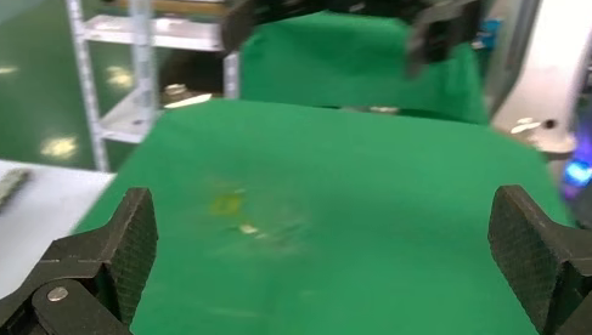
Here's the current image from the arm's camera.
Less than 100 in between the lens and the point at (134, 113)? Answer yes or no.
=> Yes
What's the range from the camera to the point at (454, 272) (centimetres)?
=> 55.2 cm
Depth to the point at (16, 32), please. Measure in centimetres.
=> 276.9 cm
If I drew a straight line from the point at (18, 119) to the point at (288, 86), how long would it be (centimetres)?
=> 137.5 cm
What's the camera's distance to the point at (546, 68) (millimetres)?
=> 1625 mm
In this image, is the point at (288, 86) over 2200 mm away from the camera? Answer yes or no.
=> No
